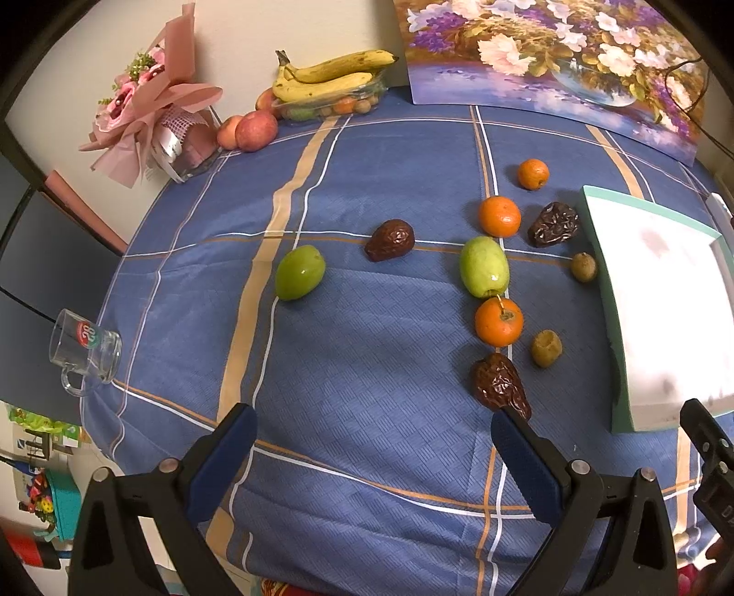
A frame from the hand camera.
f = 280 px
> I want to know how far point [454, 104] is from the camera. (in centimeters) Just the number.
32.5
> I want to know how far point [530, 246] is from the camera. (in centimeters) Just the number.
21.7
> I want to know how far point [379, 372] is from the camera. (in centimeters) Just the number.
20.6
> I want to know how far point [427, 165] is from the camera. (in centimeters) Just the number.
27.5
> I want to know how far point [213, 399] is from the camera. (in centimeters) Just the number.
22.8
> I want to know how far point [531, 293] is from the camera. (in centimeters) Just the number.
20.2
